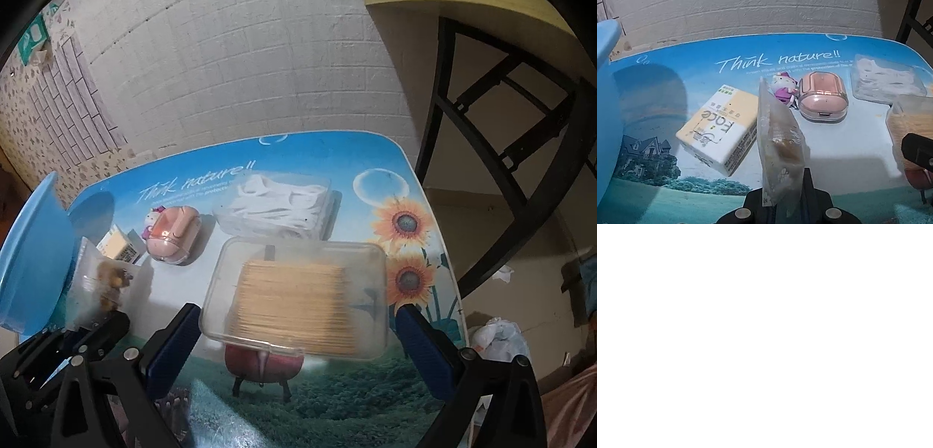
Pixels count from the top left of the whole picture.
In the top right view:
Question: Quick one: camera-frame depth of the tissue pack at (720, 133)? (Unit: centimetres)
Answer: approx. 13.3 cm

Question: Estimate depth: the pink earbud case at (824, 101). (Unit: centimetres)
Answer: approx. 15.5 cm

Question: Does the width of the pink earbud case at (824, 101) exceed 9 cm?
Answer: nope

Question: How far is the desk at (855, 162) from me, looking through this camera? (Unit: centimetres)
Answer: approx. 14.7 cm

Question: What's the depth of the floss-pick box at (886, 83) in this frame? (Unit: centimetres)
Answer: approx. 18.5 cm

